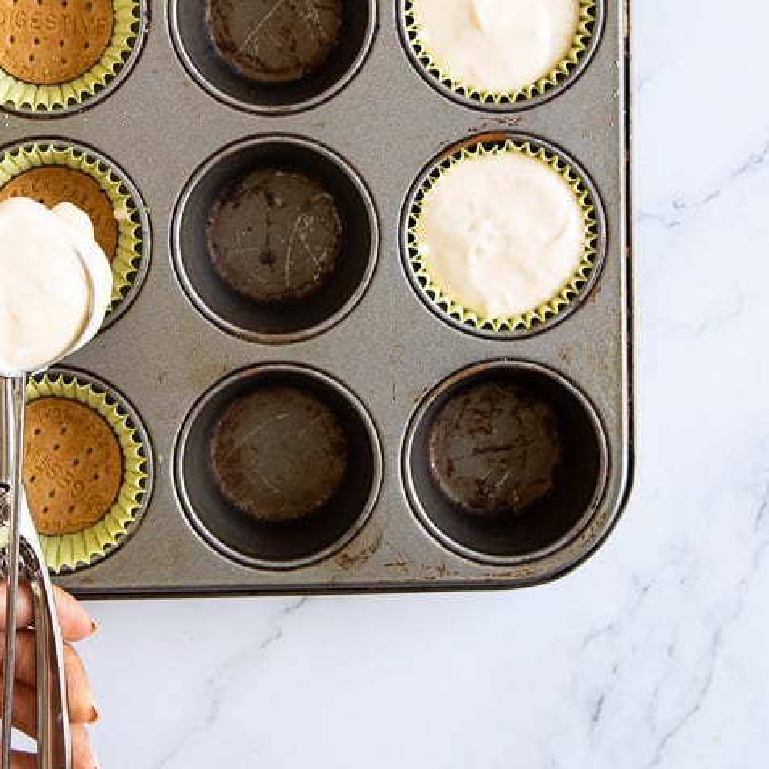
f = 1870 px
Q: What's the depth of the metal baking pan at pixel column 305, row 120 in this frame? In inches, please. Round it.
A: 26 inches.
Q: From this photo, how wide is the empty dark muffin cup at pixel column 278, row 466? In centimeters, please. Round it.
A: 8 centimeters.
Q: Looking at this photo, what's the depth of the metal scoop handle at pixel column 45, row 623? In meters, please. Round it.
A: 0.62 meters.
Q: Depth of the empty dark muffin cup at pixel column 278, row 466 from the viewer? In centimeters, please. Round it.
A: 71 centimeters.
